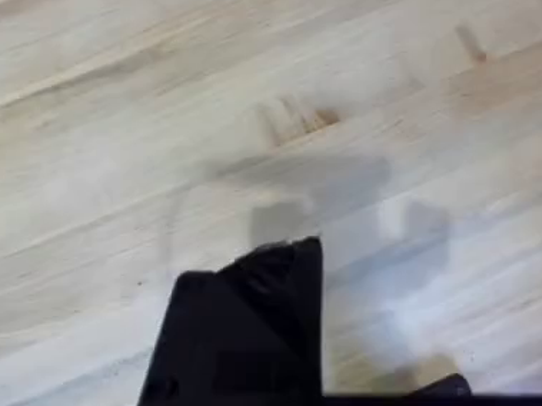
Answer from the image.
- pixel 66,103 camera distance: 53.7 cm
- pixel 419,233 → pixel 80,176 length: 34.5 cm
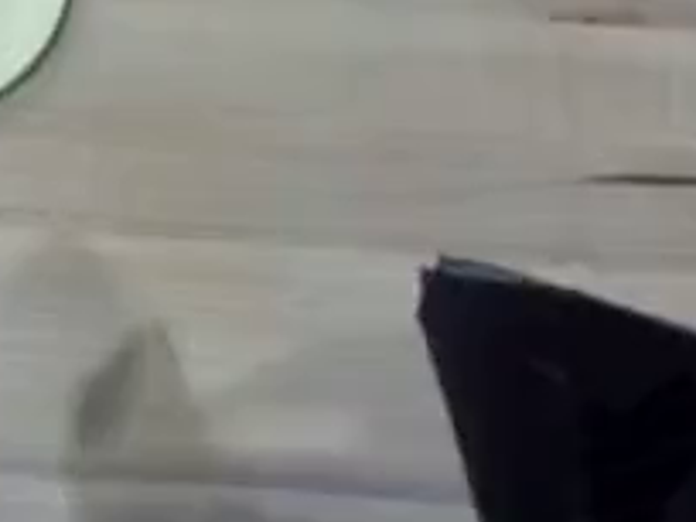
- pixel 97,435 camera distance: 44.5 cm
- pixel 42,377 → pixel 97,435 length: 2.9 cm
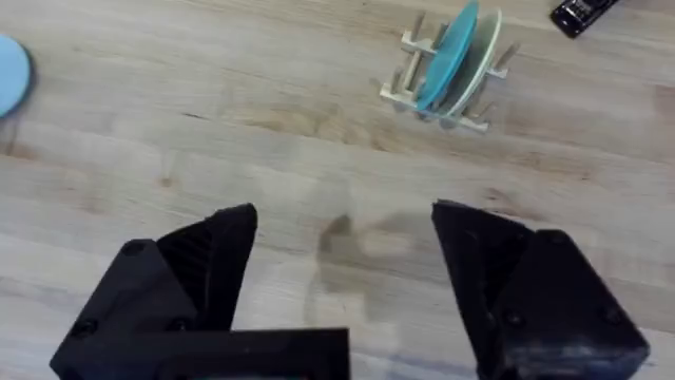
- pixel 659,70 camera distance: 44.8 cm
- pixel 349,216 → pixel 487,39 length: 22.6 cm
